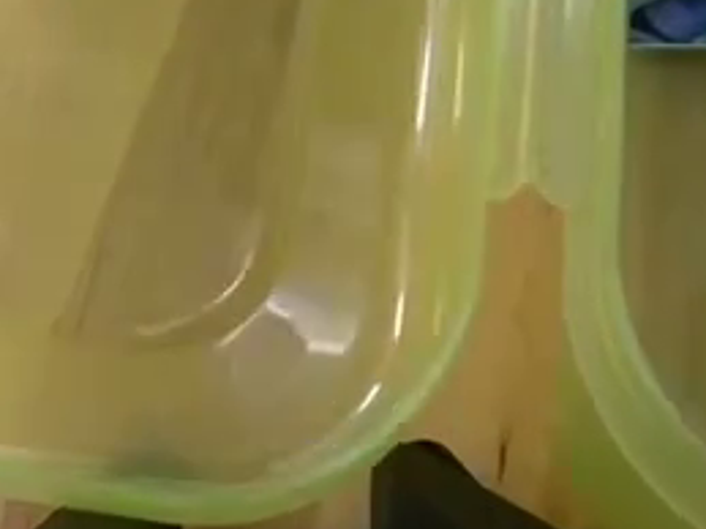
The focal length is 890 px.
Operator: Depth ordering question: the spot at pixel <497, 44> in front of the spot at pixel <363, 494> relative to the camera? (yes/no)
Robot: no
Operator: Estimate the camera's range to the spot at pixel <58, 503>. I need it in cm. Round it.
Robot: about 10 cm
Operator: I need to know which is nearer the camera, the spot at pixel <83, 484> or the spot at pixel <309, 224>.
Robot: the spot at pixel <83, 484>
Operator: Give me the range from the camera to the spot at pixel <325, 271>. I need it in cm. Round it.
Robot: about 12 cm
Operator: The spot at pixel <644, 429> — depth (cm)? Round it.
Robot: about 10 cm
